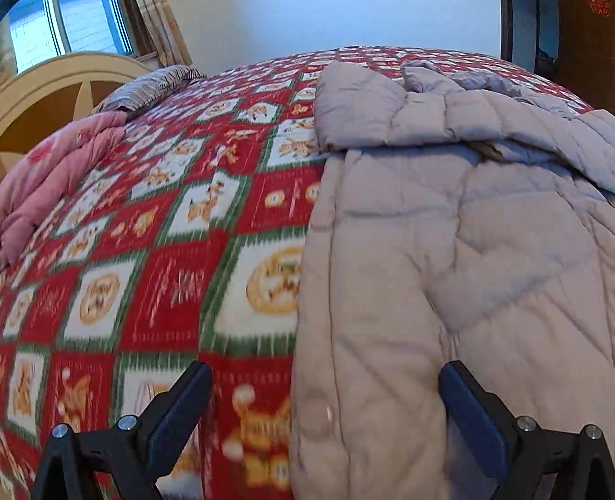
1. Along the camera's optical axis, how much farther is the point at x=295, y=195 than the point at x=382, y=303?
By about 11.8 cm.
2. Depth estimate for the point at x=161, y=395, please.
The depth is 7.8 cm.
3. What's the range from the camera to the point at x=288, y=250?
18.6 cm.
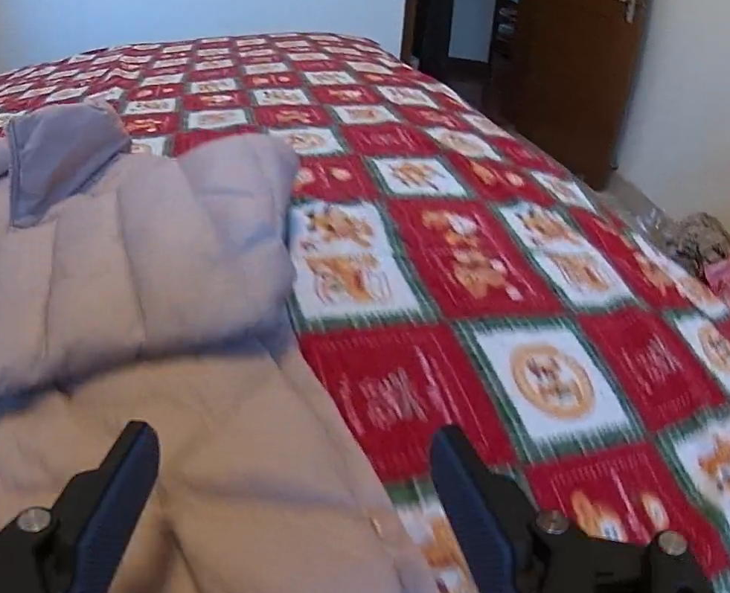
4. Along the camera's optical axis, how much farther is the point at x=420, y=41 than the point at x=161, y=222?
By about 324.8 cm.
5. Depth estimate for the point at x=419, y=357, please.
The depth is 25.1 cm.
6. What's the range from the camera to the point at x=556, y=153?
229.9 cm.
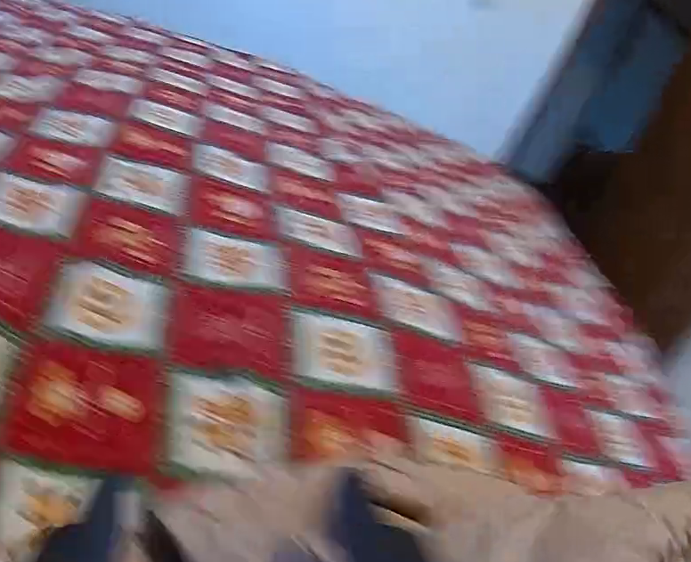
7. Along the camera's optical axis, how much farther is the point at x=593, y=302 than the point at x=28, y=207?
By about 55.6 cm.
8. Depth estimate for the point at x=561, y=378, please.
The depth is 65.1 cm.
9. What's the range from the camera to the point at x=35, y=416?
28.0 cm.
